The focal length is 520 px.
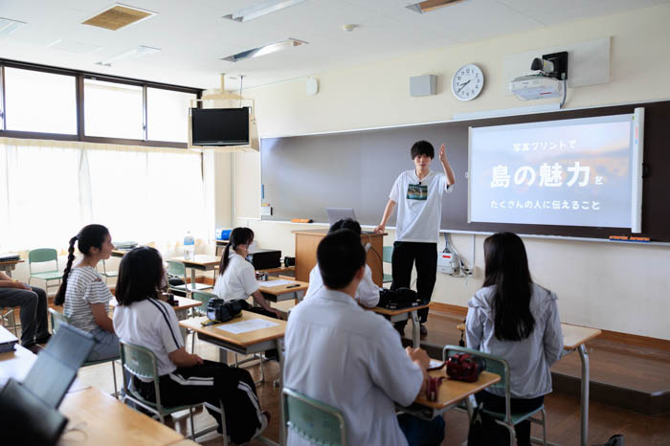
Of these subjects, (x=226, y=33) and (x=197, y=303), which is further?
(x=226, y=33)

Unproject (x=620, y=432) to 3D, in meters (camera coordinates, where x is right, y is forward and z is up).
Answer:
(1.81, 3.30, -1.32)

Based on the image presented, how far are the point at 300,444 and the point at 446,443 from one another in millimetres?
1523

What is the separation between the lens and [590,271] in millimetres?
5039

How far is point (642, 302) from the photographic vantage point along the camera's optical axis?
4738 mm

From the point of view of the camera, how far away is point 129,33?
17.9 ft

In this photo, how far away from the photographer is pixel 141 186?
7883 mm

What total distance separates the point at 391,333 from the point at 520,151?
4156 millimetres

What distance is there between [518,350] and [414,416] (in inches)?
24.6

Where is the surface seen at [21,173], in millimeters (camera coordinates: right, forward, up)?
(-4025, 6703, 633)

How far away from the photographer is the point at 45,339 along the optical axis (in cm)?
492

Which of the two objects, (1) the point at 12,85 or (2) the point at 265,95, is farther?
(2) the point at 265,95

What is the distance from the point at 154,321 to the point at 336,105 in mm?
5102

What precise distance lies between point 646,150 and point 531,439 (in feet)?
9.61

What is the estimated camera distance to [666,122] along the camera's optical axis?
4512 millimetres

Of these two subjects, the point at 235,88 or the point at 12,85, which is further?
the point at 235,88

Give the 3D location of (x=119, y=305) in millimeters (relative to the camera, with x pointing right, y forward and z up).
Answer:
(-1131, 2736, -434)

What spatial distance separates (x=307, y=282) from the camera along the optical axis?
480 cm

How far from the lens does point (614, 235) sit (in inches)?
189

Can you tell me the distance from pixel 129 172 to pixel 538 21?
19.1 feet

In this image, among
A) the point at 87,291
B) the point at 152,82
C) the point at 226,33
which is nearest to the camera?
the point at 87,291

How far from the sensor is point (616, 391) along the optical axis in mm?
3699

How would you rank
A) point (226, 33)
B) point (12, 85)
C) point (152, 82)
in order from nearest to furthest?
1. point (226, 33)
2. point (12, 85)
3. point (152, 82)
